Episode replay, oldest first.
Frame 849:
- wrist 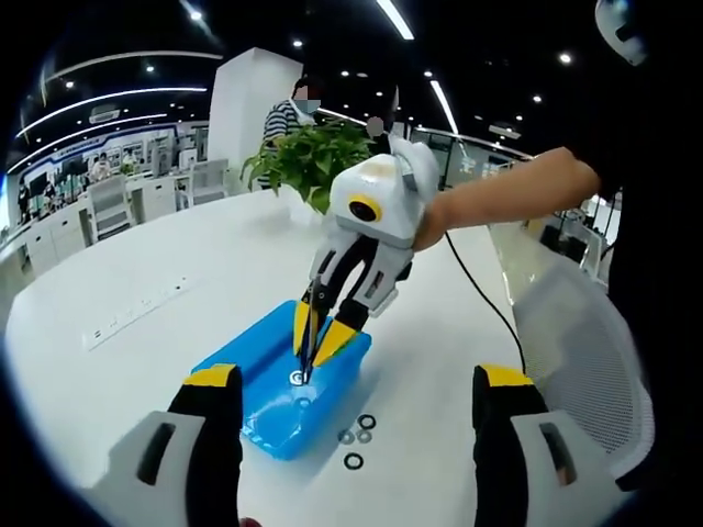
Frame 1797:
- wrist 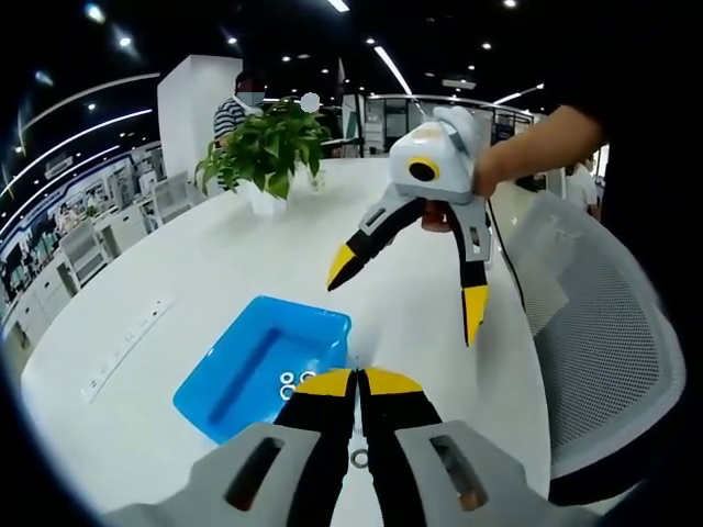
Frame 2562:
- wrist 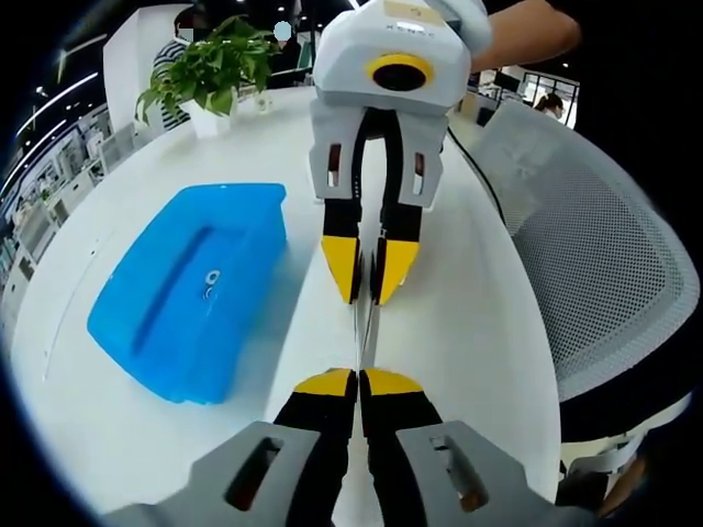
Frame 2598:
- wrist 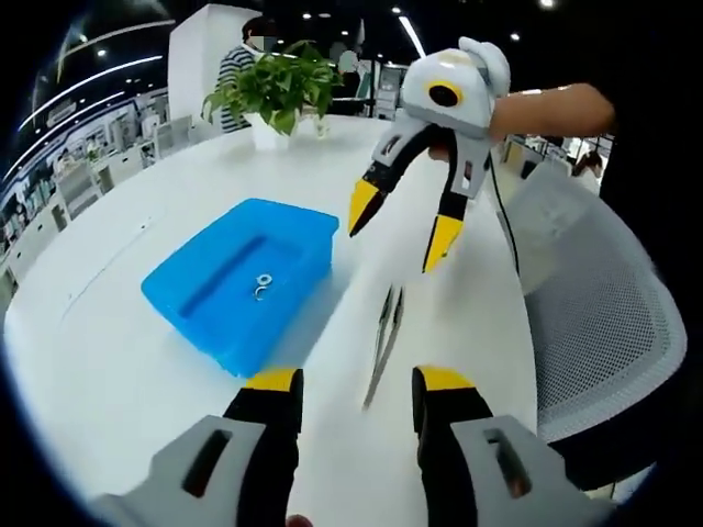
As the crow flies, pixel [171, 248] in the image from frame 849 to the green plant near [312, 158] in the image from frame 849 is 17.6 inches.
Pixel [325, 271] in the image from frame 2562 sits 7.2 inches from the camera.
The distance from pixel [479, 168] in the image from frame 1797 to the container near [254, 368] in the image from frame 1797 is 12.9 inches.
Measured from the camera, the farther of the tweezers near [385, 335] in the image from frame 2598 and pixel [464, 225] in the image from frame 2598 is pixel [464, 225] in the image from frame 2598.
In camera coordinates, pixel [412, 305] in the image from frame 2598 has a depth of 8.5 inches.
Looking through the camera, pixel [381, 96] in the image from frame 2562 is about 3.7 inches away.
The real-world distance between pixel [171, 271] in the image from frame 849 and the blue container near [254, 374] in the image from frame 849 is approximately 13.3 inches.
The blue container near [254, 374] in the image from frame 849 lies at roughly 9.1 inches from the camera.
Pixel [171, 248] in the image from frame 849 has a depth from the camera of 18.6 inches.
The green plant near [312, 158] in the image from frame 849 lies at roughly 21.2 inches from the camera.
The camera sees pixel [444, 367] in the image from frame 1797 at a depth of 8.7 inches.
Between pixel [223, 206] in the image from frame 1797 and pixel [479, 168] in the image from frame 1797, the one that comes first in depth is pixel [479, 168] in the image from frame 1797.
